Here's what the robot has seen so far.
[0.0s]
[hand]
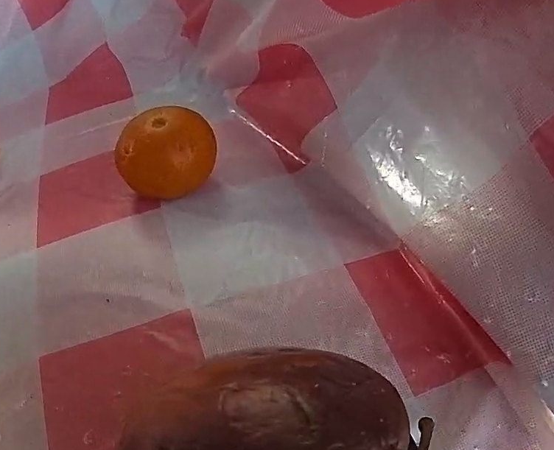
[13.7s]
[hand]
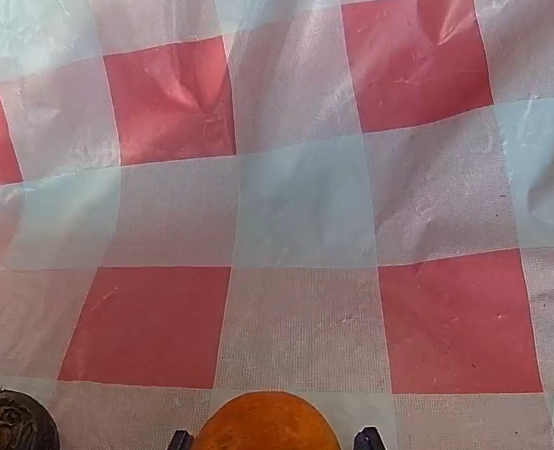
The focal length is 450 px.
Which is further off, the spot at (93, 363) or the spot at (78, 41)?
The spot at (78, 41)

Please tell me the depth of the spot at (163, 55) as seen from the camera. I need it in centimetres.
Around 18.4cm

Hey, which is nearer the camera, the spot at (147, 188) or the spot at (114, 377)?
The spot at (114, 377)

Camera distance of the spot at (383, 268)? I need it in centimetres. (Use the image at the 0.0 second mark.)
Around 16.1cm

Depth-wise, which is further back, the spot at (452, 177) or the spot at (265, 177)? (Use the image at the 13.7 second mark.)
The spot at (265, 177)

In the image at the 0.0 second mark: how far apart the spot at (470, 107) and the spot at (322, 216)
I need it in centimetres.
Around 8.3cm

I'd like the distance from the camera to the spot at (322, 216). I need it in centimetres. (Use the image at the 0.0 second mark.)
Around 18.1cm

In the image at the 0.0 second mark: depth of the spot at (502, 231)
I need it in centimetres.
Around 11.0cm

